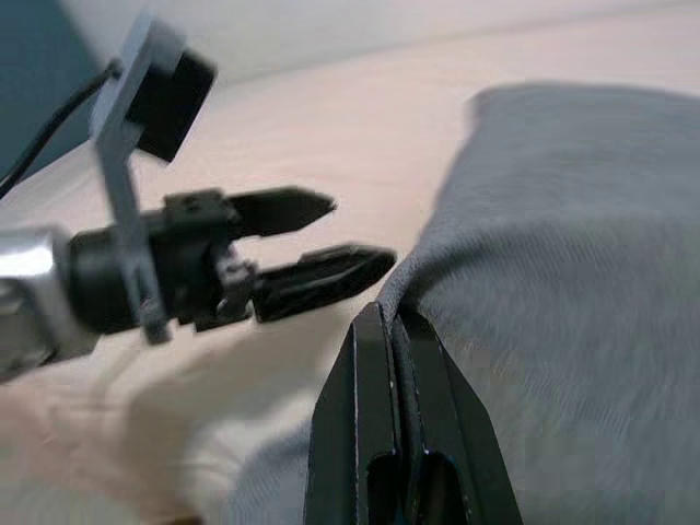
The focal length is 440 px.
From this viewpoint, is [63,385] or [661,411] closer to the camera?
[661,411]

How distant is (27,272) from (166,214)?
0.057m

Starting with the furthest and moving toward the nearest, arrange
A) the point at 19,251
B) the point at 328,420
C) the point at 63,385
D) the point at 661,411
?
the point at 63,385 → the point at 19,251 → the point at 661,411 → the point at 328,420

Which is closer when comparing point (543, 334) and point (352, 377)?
point (352, 377)

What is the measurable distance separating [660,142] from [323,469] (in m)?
0.216

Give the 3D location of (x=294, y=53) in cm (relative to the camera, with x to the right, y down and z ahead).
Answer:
(-11.0, -41.7, 89.6)

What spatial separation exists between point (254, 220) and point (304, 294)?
0.188ft

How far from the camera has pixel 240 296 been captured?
192 mm

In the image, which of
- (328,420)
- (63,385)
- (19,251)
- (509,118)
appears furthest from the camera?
(63,385)

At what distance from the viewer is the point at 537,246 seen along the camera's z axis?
4.31 inches

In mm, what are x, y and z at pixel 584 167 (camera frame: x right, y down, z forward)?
(97, -37, 182)

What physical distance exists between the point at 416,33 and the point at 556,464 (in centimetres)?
87.5

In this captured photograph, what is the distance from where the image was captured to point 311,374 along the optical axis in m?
0.287

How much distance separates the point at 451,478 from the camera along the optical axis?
0.064 metres

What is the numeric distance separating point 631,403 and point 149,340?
18.3 cm

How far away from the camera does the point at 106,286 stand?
18.8 centimetres

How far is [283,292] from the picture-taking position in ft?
0.649

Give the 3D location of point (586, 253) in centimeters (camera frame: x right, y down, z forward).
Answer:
(5.9, -0.1, 11.0)

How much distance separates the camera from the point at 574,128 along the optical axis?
0.776ft

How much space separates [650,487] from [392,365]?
6.1 cm

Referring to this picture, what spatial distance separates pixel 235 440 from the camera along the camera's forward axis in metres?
0.270

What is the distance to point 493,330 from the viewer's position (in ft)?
0.353

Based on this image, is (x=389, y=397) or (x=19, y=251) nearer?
(x=389, y=397)
